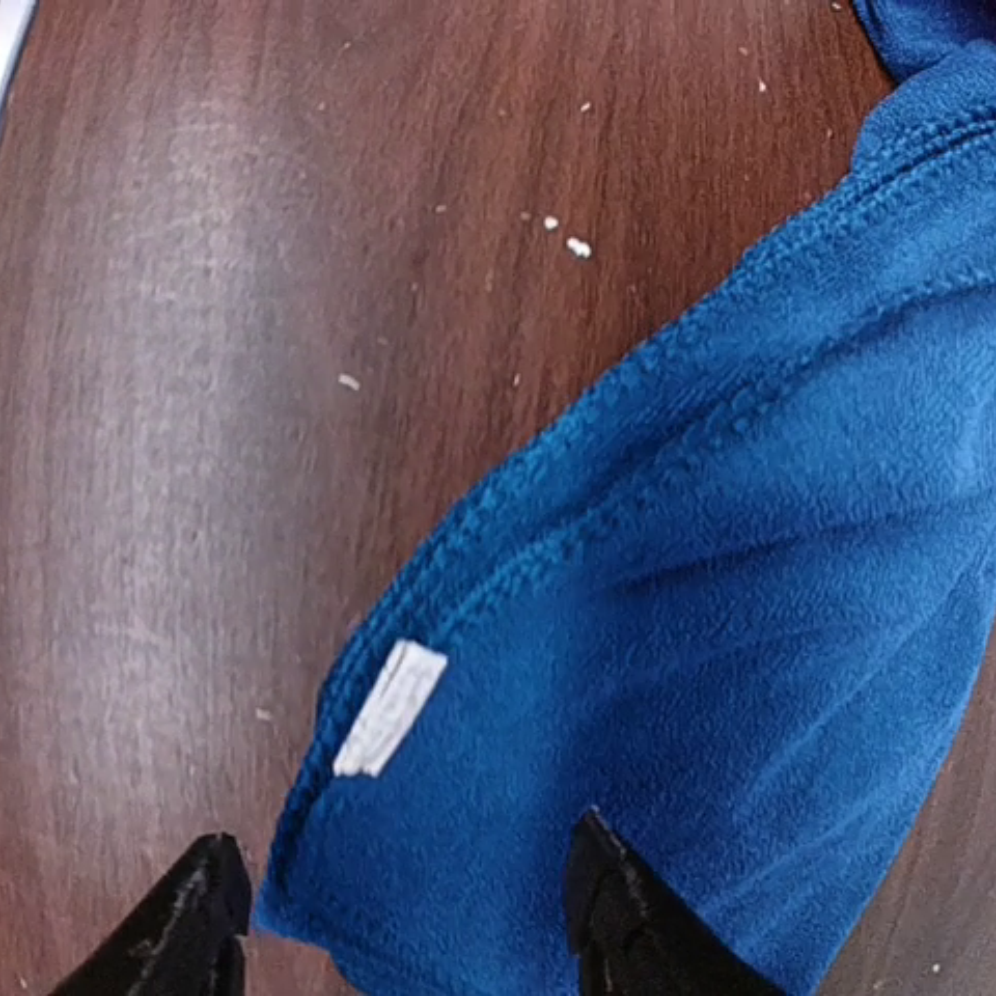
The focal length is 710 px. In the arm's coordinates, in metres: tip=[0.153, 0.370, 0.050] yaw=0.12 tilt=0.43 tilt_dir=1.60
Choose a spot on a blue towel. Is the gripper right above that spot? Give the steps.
Blue towel: at (708, 611)
Going straight down, the gripper lands at: (403, 808)
Gap right in the image ≈ 0.051 m
Gap up in the image ≈ 0.034 m
Image right, in the arm's axes = (cos(yaw), sin(yaw)) = (cos(0.12), sin(0.12)) = (0.993, 0.120)
Image up, in the arm's axes = (-sin(yaw), cos(yaw)) = (-0.120, 0.993)
Move = gap right × image right + gap up × image up = 0.051 × (0.993, 0.120) + 0.034 × (-0.120, 0.993) = (0.047, 0.040) m
Target = tip + move = (0.153, 0.370) + (0.047, 0.040) = (0.200, 0.410) m
Length of the move = √(0.047² + 0.040²) = 0.062 m
Lined up (within 0.02 m)? 0.062 ≥ 0.02, so no
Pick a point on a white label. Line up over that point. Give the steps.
White label: at (413, 669)
Going straight down, the gripper lands at: (403, 808)
Gap right in the image ≈ 0.002 m
Gap up in the image ≈ 0.027 m
Image right, in the arm's axes = (cos(yaw), sin(yaw)) = (cos(0.12), sin(0.12)) = (0.993, 0.120)
Image up, in the arm's axes = (-sin(yaw), cos(yaw)) = (-0.120, 0.993)
Move = gap right × image right + gap up × image up = 0.002 × (0.993, 0.120) + 0.027 × (-0.120, 0.993) = (-0.001, 0.027) m
Target = tip + move = (0.153, 0.370) + (-0.001, 0.027) = (0.152, 0.397) m
Length of the move = √((-0.001)² + 0.027²) = 0.027 m
Already lined up (within 0.02 m)? 0.027 ≥ 0.02, so no
